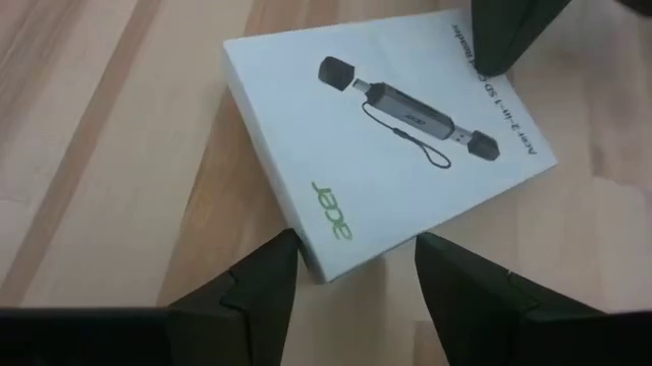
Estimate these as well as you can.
How far off is the spot at (189, 195) from whoever took this picture?
[A] 55 millimetres [B] 119 millimetres
B
How far off is the spot at (144, 189) from whoever took this picture?
[A] 39 millimetres [B] 68 millimetres [C] 117 millimetres [D] 23 millimetres
C
How far off is the spot at (344, 296) from whoever took this picture?
[A] 286 millimetres [B] 186 millimetres [C] 121 millimetres [D] 79 millimetres
C
How far off is the spot at (358, 221) from whoever took this picture?
[A] 58 millimetres [B] 107 millimetres
B
How far off is the spot at (443, 147) from whoever took this picture?
[A] 128 millimetres [B] 88 millimetres
A
